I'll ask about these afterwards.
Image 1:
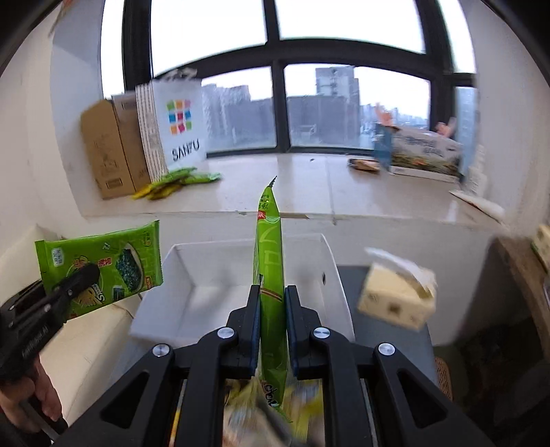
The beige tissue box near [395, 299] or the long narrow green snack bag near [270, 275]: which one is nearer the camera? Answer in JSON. {"result": "long narrow green snack bag"}
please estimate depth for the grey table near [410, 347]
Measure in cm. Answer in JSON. {"result_cm": 27.4}
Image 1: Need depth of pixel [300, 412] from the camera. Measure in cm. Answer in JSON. {"result_cm": 17.2}
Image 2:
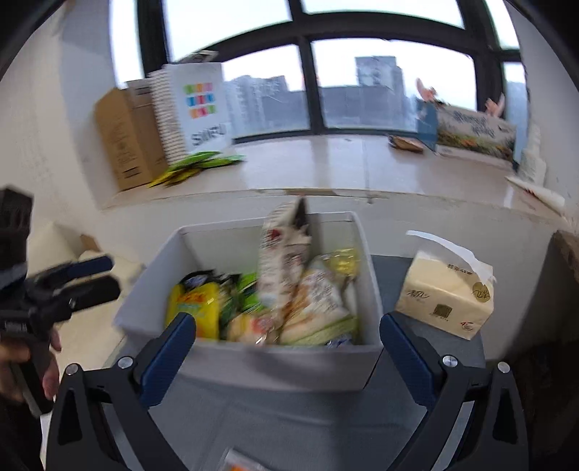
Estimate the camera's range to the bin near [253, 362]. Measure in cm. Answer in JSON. {"result_cm": 17.7}
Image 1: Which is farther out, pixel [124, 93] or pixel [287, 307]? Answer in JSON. {"result": "pixel [124, 93]"}
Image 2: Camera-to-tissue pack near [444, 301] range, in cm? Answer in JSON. {"result_cm": 22.1}
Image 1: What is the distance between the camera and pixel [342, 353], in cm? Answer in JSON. {"result_cm": 6.2}
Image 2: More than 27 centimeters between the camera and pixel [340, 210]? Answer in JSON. {"result": true}
